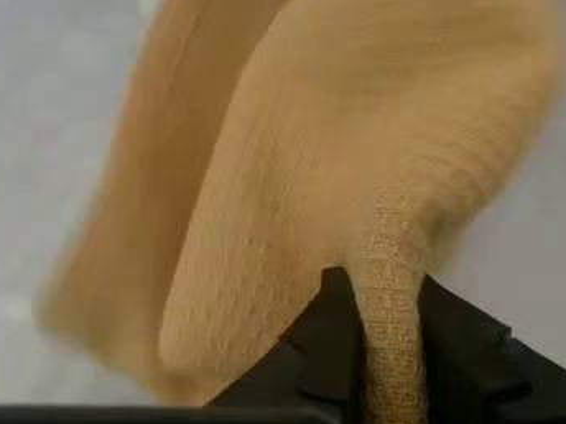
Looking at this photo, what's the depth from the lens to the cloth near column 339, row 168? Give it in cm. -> About 11.5 cm
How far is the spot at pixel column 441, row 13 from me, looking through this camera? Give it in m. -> About 0.116 m
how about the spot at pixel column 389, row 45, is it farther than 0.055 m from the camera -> Yes
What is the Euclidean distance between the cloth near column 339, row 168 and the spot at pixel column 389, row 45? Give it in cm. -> About 3.1 cm
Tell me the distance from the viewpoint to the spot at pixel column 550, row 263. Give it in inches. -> About 6.4 in
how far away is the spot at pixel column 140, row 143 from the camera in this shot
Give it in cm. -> About 15.1 cm
